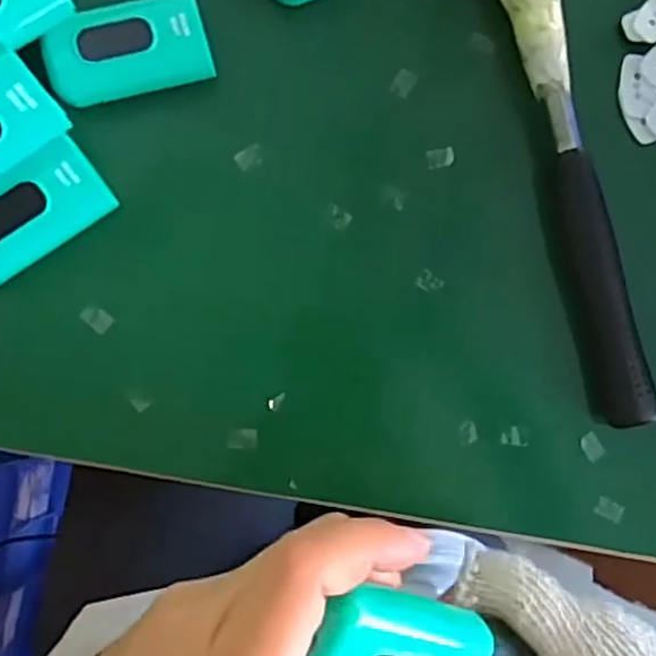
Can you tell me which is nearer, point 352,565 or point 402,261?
point 352,565

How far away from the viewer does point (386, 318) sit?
1.076 ft

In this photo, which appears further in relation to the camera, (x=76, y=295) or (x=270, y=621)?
(x=76, y=295)

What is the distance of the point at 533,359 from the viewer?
0.33m

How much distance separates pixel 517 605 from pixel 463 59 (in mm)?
236

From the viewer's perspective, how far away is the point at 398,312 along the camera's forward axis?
32.8 cm

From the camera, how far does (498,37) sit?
0.33 metres

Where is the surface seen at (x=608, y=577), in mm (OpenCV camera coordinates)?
(310, 275, 774)

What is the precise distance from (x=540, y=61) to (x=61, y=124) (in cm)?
20.5

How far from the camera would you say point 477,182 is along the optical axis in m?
0.33

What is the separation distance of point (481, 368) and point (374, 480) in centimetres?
7.1

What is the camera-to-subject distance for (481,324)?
33.0cm

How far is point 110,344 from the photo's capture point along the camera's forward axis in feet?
1.05

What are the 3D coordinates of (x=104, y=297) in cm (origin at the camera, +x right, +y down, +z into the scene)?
(-9.5, -1.3, 32.2)

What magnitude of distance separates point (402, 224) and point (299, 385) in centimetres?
8.7

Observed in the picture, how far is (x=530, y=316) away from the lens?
0.33 meters

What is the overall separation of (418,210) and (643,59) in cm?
13.2

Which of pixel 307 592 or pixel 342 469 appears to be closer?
pixel 307 592

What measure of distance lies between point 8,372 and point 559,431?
243 millimetres

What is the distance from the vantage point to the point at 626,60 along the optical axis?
33.4cm

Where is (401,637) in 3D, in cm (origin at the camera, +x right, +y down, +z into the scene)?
(2.2, 8.9, 20.8)
